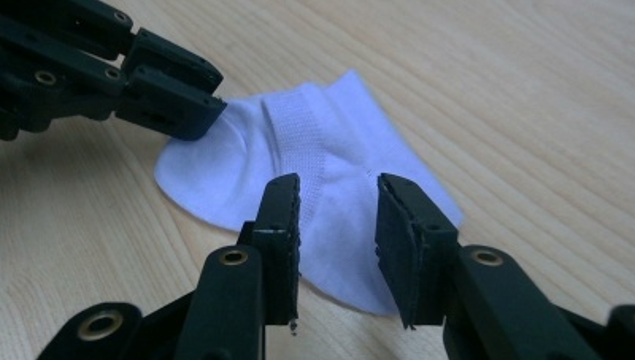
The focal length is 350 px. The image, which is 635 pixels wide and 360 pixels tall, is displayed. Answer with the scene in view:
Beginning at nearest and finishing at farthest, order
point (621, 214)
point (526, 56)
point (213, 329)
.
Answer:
point (213, 329)
point (621, 214)
point (526, 56)

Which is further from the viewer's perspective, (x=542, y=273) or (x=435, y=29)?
(x=435, y=29)

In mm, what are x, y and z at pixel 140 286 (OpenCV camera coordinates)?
(-68, 41, 131)

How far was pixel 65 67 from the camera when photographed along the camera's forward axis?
0.109 meters

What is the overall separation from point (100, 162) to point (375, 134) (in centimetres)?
13.2

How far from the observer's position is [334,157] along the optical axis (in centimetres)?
13.9

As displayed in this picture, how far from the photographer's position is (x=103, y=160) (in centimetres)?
16.6

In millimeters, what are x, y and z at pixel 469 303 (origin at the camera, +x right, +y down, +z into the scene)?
(27, 22, 63)

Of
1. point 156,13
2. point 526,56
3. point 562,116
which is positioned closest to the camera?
point 562,116

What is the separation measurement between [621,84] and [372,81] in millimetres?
123

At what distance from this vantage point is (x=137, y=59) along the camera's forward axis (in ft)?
0.457

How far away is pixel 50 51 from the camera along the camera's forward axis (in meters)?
0.107

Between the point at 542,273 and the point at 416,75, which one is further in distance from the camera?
the point at 416,75

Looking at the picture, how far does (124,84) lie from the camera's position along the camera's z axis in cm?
12.4

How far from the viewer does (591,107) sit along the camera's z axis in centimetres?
16.9

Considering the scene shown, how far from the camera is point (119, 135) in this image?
17.4 centimetres

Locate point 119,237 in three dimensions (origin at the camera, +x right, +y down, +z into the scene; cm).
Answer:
(-8.3, 2.4, 14.3)

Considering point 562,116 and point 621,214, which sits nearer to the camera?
point 621,214

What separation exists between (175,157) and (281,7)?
5.27 inches

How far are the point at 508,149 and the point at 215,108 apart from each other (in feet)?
0.432

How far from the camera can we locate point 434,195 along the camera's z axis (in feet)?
0.447

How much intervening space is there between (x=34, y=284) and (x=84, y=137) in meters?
0.077
